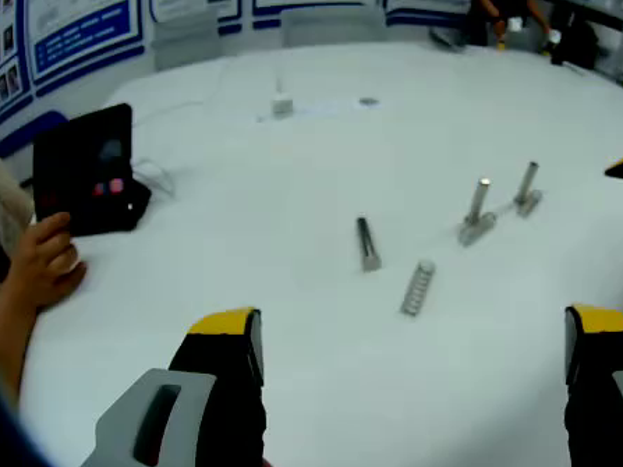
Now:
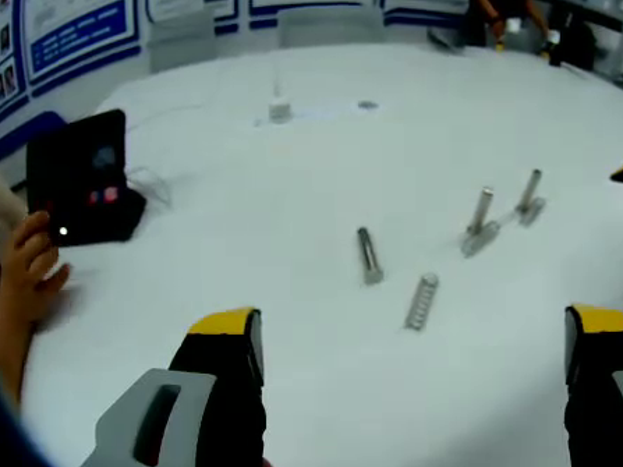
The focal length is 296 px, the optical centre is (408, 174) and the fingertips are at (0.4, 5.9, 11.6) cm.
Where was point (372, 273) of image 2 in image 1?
[370, 260]
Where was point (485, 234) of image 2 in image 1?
[482, 225]
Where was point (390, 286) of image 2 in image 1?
[387, 273]
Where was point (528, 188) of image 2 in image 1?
[525, 181]
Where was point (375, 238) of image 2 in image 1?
[374, 227]
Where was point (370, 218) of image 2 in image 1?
[368, 209]
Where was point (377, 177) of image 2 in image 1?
[375, 170]
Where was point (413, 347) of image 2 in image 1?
[409, 337]
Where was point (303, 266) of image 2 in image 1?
[302, 256]
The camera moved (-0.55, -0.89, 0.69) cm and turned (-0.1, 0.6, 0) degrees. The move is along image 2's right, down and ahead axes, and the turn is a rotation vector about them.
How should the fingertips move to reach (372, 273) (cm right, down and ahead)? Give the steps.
In image 1: (370, 260)
Lens distortion: too large to triangulate
Depth by eye ≈ 24.1 cm
Right of the camera ≈ -3.1 cm
Down from the camera ≈ 8.5 cm
From the fingertips = (right, down, depth) − fingertips = (-3.1, 8.5, 24.1) − (0.4, 5.9, 11.6) = (-3.5, 2.6, 12.5) cm
If I closed now, would that point be between the fingertips? no
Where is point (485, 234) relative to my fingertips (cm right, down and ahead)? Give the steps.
In image 1: (482, 225)
Lens distortion: small
Without the rotation = (482, 225) rotated by (0.1, -0.6, 0) degrees = (479, 224)
Shift in y = 224 − 234 = -10 px
Pixels from centre = 224 − 174 = 50 px
Depth = (focal length × move down − pixels from centre × move ahead) / shift = (296 × (-0.89) − 50 × 0.69) / (-10) = (-263.44 − 34.5) / (-10) = -297.94 / (-10) = 29.8 cm
Right of the camera ≈ 8.0 cm
Down from the camera ≈ 6.3 cm
From the fingertips = (right, down, depth) − fingertips = (8.0, 6.3, 29.8) − (0.4, 5.9, 11.6) = (7.6, 0.4, 18.2) cm
If I closed now, would that point be between the fingertips? no
